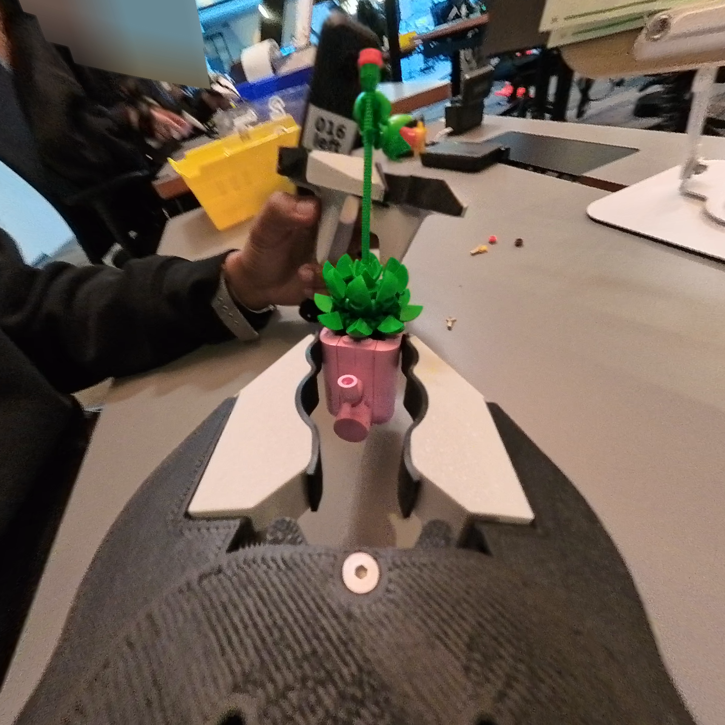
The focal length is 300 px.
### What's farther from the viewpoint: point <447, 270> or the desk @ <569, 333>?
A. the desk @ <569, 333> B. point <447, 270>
B

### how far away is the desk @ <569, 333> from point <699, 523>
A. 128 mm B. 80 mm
A

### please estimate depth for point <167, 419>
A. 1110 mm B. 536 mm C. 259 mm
C

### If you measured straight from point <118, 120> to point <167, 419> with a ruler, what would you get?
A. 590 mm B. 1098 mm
B

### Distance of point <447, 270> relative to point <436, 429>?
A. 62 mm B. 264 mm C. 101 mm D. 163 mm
B

